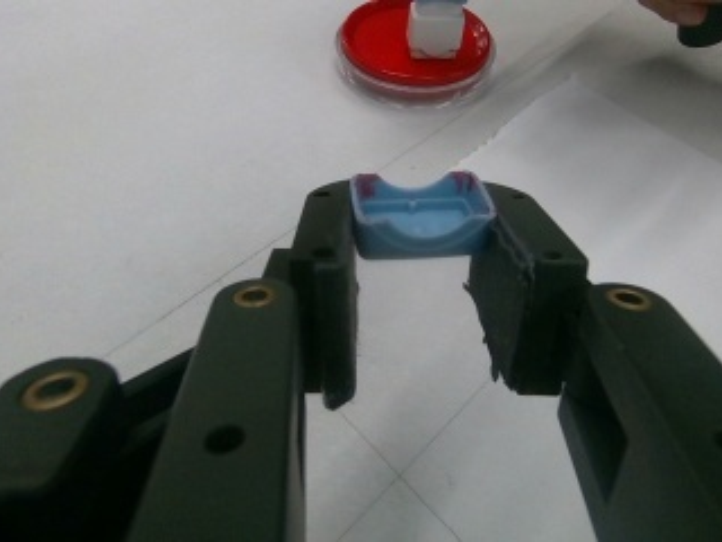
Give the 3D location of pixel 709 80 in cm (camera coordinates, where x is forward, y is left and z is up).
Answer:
(25.2, -18.7, 10.2)

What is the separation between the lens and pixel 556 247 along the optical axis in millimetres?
83

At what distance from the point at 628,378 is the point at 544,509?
3.67 inches

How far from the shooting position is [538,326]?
0.273 ft

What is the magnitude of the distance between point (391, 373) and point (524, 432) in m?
0.04

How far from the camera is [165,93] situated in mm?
238

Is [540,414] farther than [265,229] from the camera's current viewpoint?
No

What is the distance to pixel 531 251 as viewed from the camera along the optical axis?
81 millimetres

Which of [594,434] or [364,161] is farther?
[364,161]

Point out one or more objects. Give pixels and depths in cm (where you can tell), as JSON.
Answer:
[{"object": "small blue cap", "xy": [423, 213]}, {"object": "red dish", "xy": [380, 46], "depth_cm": 24.1}]

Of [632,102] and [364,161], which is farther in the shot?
[632,102]

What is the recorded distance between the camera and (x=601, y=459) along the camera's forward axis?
0.07 meters

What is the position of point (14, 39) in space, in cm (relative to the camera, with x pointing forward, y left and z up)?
(26.2, 18.0, 12.1)

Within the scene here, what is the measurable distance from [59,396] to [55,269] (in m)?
0.14

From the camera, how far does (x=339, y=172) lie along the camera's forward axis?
21.1 centimetres

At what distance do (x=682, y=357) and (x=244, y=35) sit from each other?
269 mm

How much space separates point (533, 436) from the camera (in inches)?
5.84

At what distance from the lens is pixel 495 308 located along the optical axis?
0.09 meters
